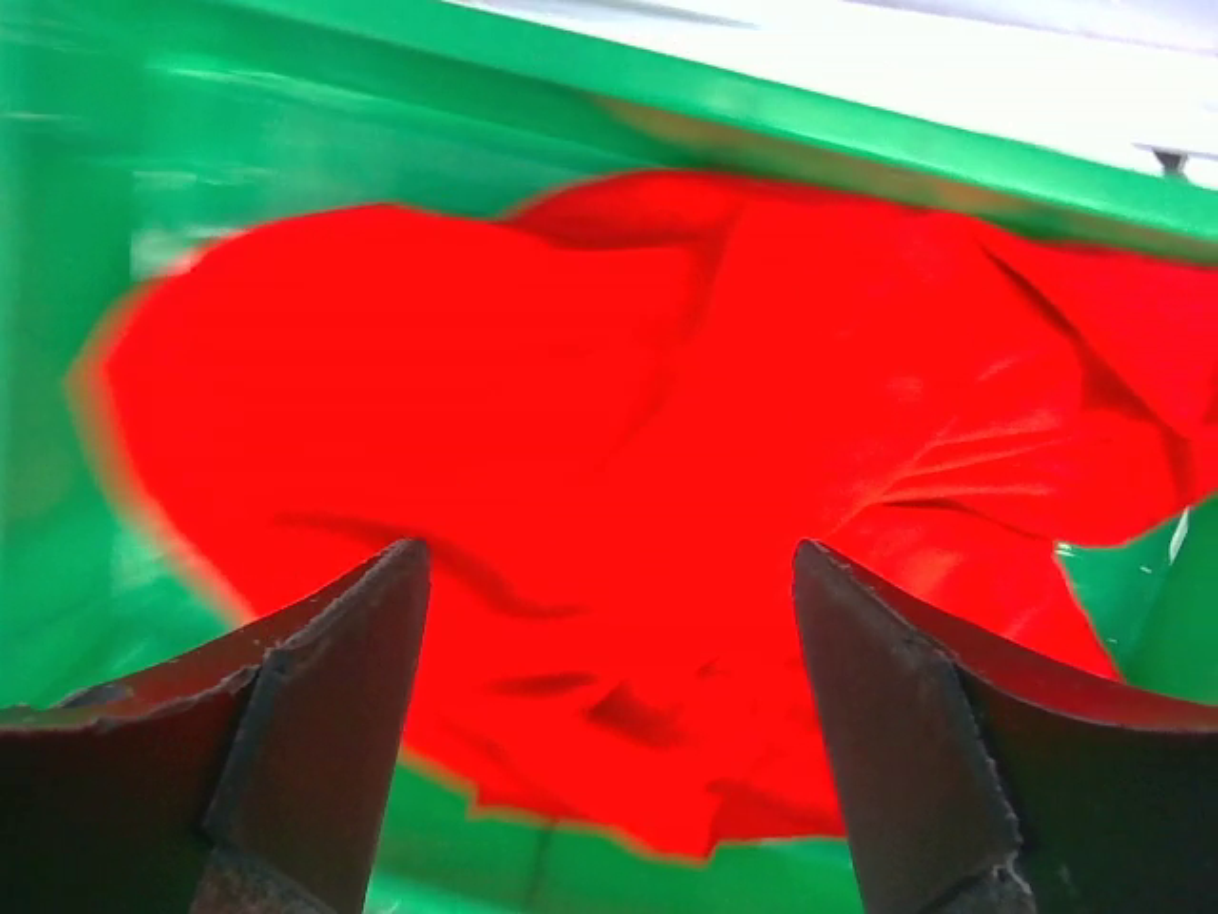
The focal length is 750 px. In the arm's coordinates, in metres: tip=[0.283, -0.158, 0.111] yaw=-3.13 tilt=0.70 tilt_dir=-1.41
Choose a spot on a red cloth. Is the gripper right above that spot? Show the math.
Red cloth: pixel (636, 385)
Where the gripper would land: (636, 497)
Error right in the picture ≈ 0.000 m
Error up in the picture ≈ 0.031 m
Picture right, in the arm's axes = (cos(yaw), sin(yaw)) = (cos(-3.13), sin(-3.13)) = (-1.000, -0.012)
Picture up, in the arm's axes = (-sin(yaw), cos(yaw)) = (0.012, -1.000)
Move = error right · picture right + error up · picture up = 0.000 · (-1.000, -0.012) + 0.031 · (0.012, -1.000) = (0.000, -0.031) m
New position = tip + move = (0.283, -0.158) + (0.000, -0.031) = (0.283, -0.189) m
Length of the move = √(0.000² + (-0.031)²) = 0.031 m
Lined up (within 0.02 m)? 0.031 ≥ 0.02, so no
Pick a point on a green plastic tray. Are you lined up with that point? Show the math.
Green plastic tray: pixel (166, 124)
Where the gripper would land: (636, 497)
Error right in the picture ≈ -0.147 m
Error up in the picture ≈ 0.109 m
Picture right, in the arm's axes = (cos(yaw), sin(yaw)) = (cos(-3.13), sin(-3.13)) = (-1.000, -0.012)
Picture up, in the arm's axes = (-sin(yaw), cos(yaw)) = (0.012, -1.000)
Move = error right · picture right + error up · picture up = -0.147 · (-1.000, -0.012) + 0.109 · (0.012, -1.000) = (0.148, -0.107) m
New position = tip + move = (0.283, -0.158) + (0.148, -0.107) = (0.431, -0.265) m
Length of the move = √(0.148² + (-0.107)²) = 0.183 m
Lined up (within 0.02 m)? 0.183 ≥ 0.02, so no
